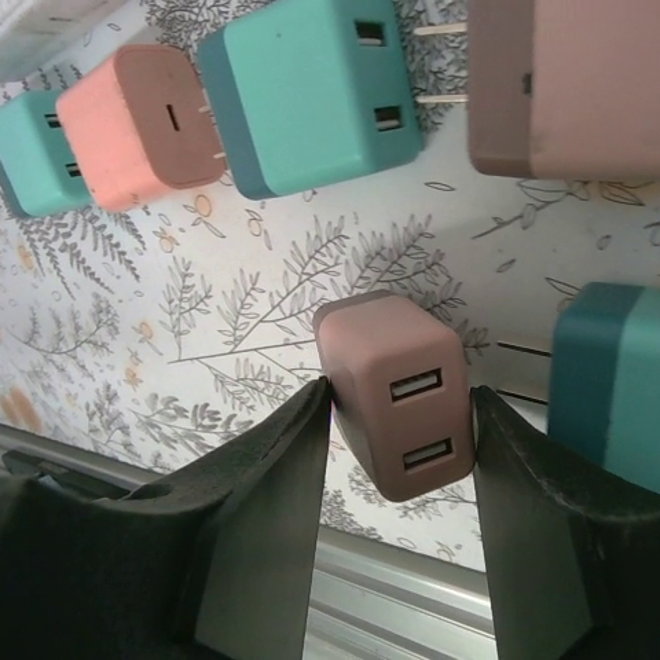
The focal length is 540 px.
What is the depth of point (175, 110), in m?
0.17
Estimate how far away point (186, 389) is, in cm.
25.4
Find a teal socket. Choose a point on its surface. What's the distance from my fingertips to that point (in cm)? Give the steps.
Where the fingertips would meet: pixel (399, 397), depth: about 14.9 cm
Teal socket: pixel (307, 79), depth: about 11.7 cm
Ahead = object depth - fingertip depth = 11.7 - 14.9 = -3.2 cm
Right of the fingertips: about -2.0 cm
Down from the fingertips: about -7.3 cm
Total distance = sqrt(ahead^2 + right^2 + down^2) = sqrt((-3.2)^2 + (-2.0)^2 + (-7.3)^2) = 8.2 cm
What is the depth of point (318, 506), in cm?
12.8
